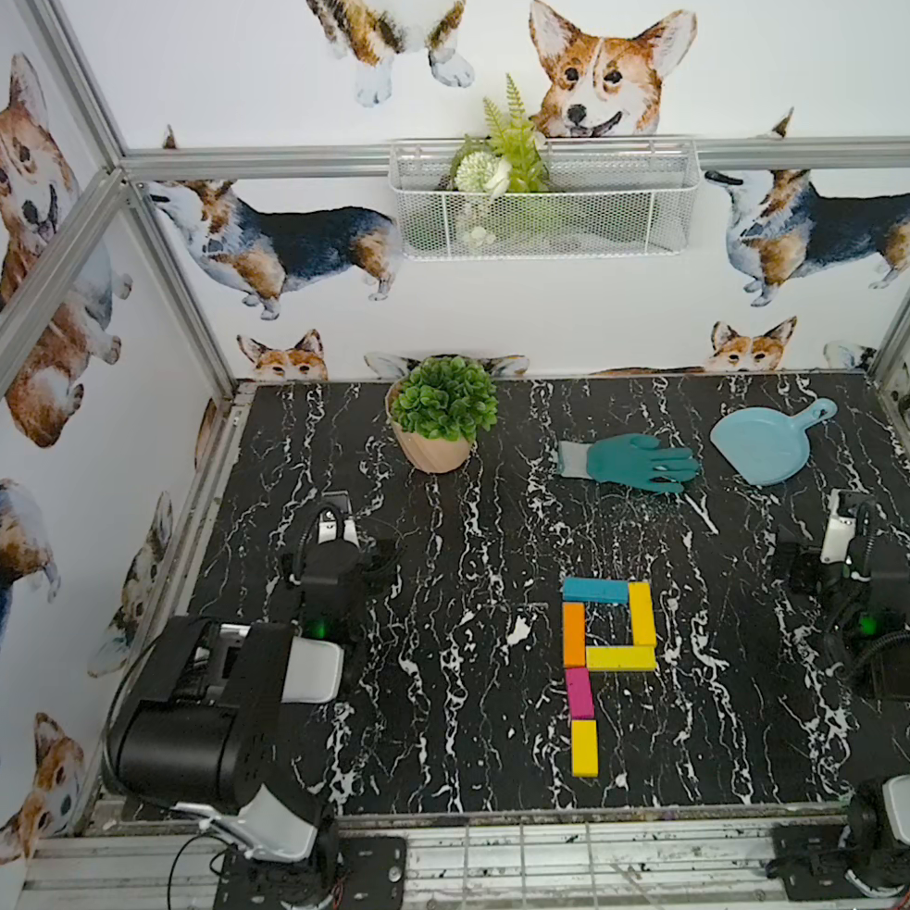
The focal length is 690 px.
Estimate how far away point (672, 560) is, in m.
1.001
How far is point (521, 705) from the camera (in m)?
0.871
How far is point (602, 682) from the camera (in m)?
0.891
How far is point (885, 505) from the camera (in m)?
1.071
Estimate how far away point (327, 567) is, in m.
0.731
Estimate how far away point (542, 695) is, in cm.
88.1
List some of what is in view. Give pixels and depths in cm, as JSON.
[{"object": "small yellow block", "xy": [583, 732], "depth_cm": 84.1}, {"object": "magenta block", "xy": [580, 685], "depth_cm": 87.6}, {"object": "orange long block", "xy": [574, 613], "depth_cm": 95.0}, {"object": "green potted plant", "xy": [436, 416], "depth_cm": 97.5}, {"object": "teal rubber glove", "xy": [653, 464], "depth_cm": 110.3}]
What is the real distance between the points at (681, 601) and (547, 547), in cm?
20.5
